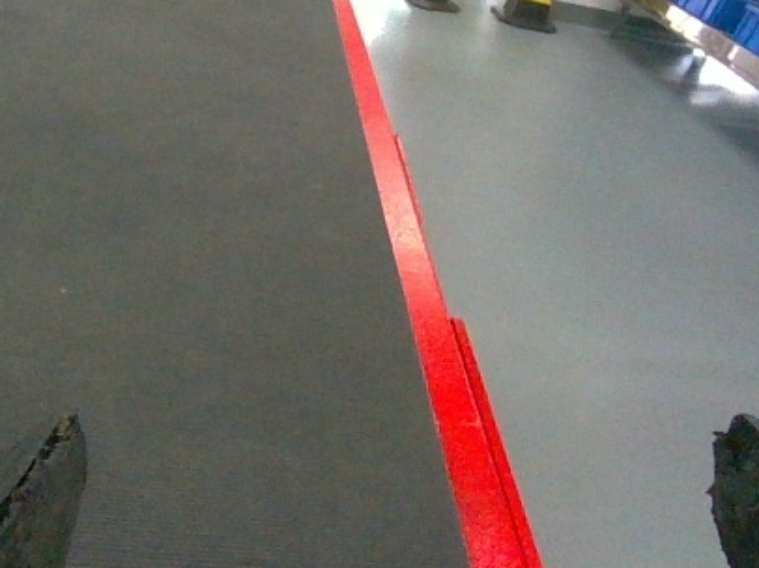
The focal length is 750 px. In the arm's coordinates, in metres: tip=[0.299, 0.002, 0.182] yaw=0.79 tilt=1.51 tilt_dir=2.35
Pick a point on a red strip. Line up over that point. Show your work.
Red strip: at (443, 389)
Going straight down, the gripper lands: below the picture
Error right in the picture ≈ 0.118 m
Error up in the picture ≈ 0.250 m
Picture right, in the arm's axes = (cos(yaw), sin(yaw)) = (cos(0.79), sin(0.79)) = (0.704, 0.710)
Picture up, in the arm's axes = (-sin(yaw), cos(yaw)) = (-0.710, 0.704)
Move = error right × picture right + error up × picture up = 0.118 × (0.704, 0.710) + 0.250 × (-0.710, 0.704) = (-0.094, 0.260) m
New position = tip + move = (0.299, 0.002) + (-0.094, 0.260) = (0.205, 0.262) m
Distance to move = √((-0.094)² + 0.260²) = 0.276 m
Lined up to begin with (within 0.02 m)? 0.276 ≥ 0.02, so no
